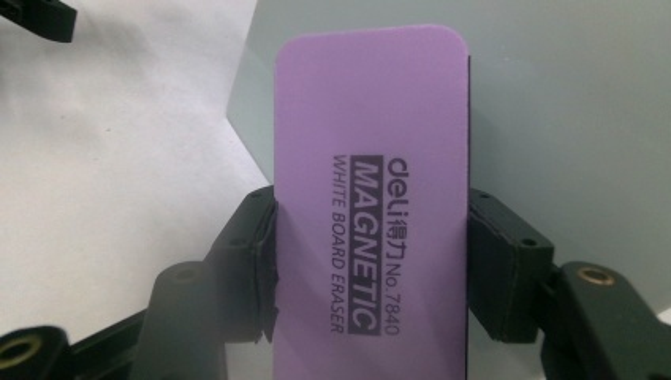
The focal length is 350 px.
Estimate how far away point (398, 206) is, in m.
0.08
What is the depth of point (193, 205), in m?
0.19
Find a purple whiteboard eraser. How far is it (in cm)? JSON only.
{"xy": [371, 84], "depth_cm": 7.9}
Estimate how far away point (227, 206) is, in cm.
18.9
